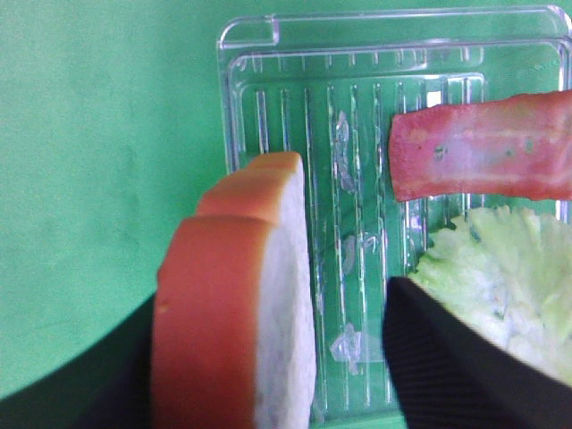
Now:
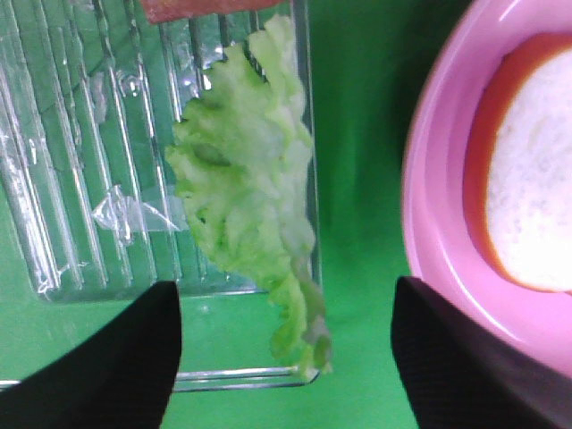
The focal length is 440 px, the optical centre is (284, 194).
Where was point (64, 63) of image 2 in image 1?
[324, 229]
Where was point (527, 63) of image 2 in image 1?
out of view
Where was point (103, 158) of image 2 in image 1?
[342, 302]
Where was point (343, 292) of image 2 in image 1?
hidden
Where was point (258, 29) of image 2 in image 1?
[476, 204]
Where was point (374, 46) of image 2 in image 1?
hidden
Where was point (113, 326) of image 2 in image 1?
on the gripper
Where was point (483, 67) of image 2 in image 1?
out of view
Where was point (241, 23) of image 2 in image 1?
[461, 199]
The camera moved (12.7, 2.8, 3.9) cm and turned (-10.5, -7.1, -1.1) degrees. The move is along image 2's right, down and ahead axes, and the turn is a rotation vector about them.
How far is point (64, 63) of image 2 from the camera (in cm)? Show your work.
Same point in image 1: (324, 229)
Lens distortion: small
Corrected for the turn = (324, 229) rotated by (10.5, 7.1, 1.1) degrees = (380, 149)
Disparity in x = 380 - 64 = 316 px
Pixels from centre = 380 - 284 = 96 px
Depth = (focal length * move right - pixels from centre * move ahead) / disparity = (440 * 12.7 - 96 * 3.9) / 316 = (5588 - 374.4) / 316 = 5213.6 / 316 = 16.5 cm
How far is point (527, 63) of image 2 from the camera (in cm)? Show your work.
Same point in image 1: out of view, so can't triangulate
Depth by eye ≈ 14.8 cm
